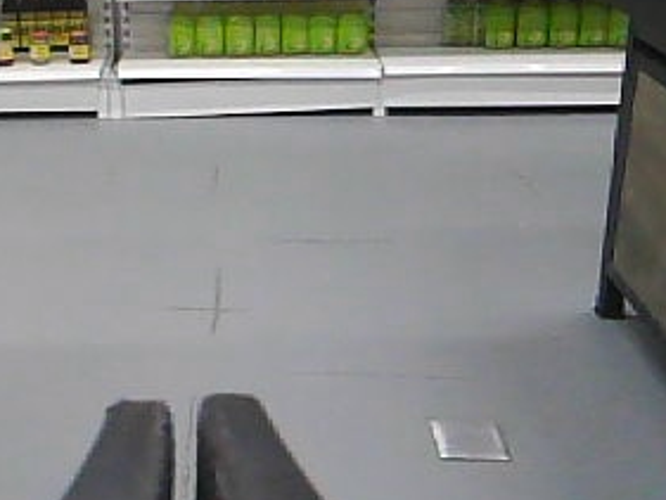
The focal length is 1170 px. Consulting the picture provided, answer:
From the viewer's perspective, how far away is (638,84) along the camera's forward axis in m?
2.25

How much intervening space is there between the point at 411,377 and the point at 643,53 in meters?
0.73

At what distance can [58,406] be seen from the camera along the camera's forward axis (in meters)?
2.08

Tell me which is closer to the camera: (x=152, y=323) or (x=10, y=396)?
(x=10, y=396)

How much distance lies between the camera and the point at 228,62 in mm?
3966

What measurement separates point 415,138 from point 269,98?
0.54 metres

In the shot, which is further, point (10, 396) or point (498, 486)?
point (10, 396)

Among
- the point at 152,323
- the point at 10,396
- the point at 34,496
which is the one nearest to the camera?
the point at 34,496

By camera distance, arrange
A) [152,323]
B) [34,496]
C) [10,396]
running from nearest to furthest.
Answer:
[34,496] → [10,396] → [152,323]

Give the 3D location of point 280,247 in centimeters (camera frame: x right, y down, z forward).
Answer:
(-12.7, -0.5, 284.1)

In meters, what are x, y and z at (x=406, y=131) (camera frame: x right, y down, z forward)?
(0.231, -0.380, 3.800)

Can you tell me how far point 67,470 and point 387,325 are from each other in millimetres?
806

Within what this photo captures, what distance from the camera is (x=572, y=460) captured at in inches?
78.41

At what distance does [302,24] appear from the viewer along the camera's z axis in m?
4.03

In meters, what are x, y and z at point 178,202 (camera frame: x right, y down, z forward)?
(-0.414, -0.127, 3.132)

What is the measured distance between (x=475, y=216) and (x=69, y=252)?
1.04 m

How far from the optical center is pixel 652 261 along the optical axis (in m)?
2.21

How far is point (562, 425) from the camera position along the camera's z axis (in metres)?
2.10

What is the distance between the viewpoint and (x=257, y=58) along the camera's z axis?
4042 mm

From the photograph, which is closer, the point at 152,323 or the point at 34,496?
the point at 34,496

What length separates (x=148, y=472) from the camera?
0.325ft

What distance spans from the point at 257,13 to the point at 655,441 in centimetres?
240.1

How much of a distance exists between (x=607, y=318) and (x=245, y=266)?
79.3cm
